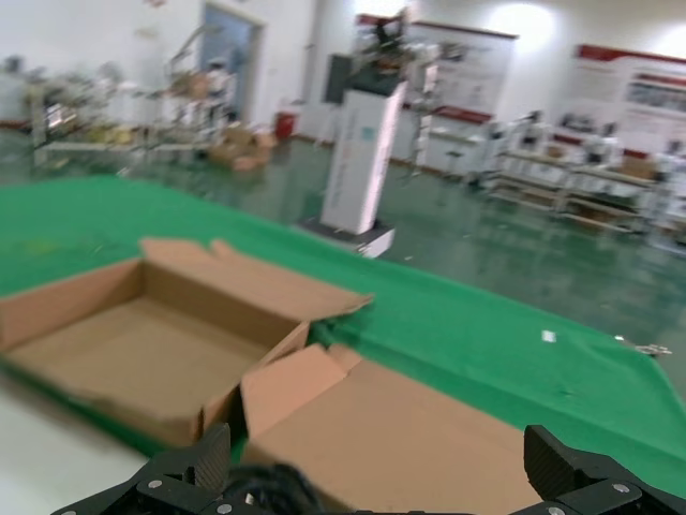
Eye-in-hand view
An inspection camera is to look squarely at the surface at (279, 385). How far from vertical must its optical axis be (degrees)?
45 deg
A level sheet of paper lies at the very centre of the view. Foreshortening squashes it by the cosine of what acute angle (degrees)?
69 deg
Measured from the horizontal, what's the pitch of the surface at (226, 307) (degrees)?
80 deg
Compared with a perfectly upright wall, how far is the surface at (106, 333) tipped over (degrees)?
88 deg
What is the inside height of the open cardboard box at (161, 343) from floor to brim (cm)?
5 cm
